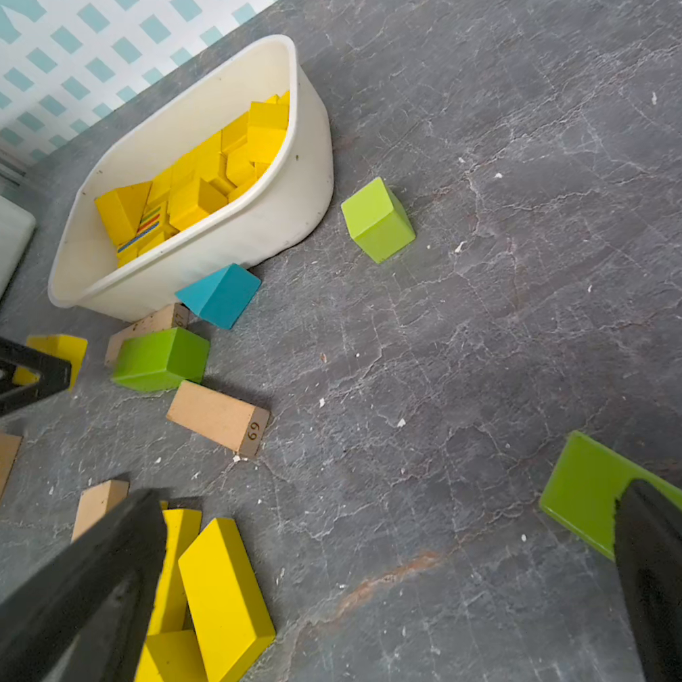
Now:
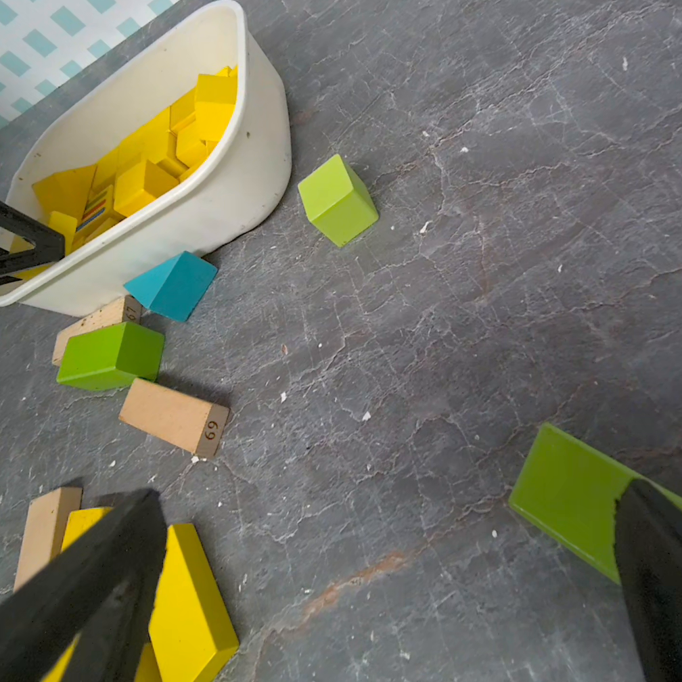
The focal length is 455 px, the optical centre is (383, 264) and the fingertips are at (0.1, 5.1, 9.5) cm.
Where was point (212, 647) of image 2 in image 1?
[252, 633]
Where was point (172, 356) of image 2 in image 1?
[216, 362]
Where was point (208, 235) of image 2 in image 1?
[256, 249]
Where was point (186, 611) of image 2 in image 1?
[228, 599]
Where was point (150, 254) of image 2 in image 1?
[202, 264]
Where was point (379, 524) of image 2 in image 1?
[412, 525]
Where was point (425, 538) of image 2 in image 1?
[456, 539]
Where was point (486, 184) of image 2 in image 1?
[519, 208]
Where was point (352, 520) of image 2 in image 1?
[386, 520]
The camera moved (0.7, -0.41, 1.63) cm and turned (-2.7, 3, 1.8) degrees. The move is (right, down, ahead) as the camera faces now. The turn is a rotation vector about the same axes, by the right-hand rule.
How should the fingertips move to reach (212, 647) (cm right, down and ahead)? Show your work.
Same point in image 1: (252, 633)
Lens distortion: small
Corrected for the turn = (252, 633) rotated by (2.7, -3, -1.8) degrees = (242, 608)
Disparity in y = 608 − 647 = -39 px
Pixels from centre = 608 − 264 = 344 px
Depth = (focal length × move down − pixels from centre × move ahead) ÷ disparity = (455 × (-0.41) − 344 × 1.63) ÷ (-39) = (-186.55 − 560.72) ÷ (-39) = -747.27 ÷ (-39) = 19.2 cm
Right of the camera ≈ -7.2 cm
Down from the camera ≈ 15.1 cm
From the fingertips = (right, down, depth) − fingertips = (-7.2, 15.1, 19.2) − (0.1, 5.1, 9.5) = (-7.3, 10.0, 9.7) cm
Between the fingers? no
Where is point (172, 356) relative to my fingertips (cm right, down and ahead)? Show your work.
Same point in image 1: (216, 362)
Lens distortion: small
Corrected for the turn = (216, 362) rotated by (2.7, -3, -1.8) degrees = (193, 347)
Disparity in x = 193 − 172 = 21 px
Pixels from centre = 193 − 383 = -190 px
Depth = (focal length × move right − pixels from centre × move ahead) ÷ disparity = (455 × 0.7 − (-190) × 1.63) ÷ 21 = (318.5 − (-309.7)) ÷ 21 = 628.2 ÷ 21 = 29.9 cm
Right of the camera ≈ -13.9 cm
Down from the camera ≈ 5.7 cm
From the fingertips = (right, down, depth) − fingertips = (-13.9, 5.7, 29.9) − (0.1, 5.1, 9.5) = (-14.0, 0.6, 20.4) cm
Between the fingers? no
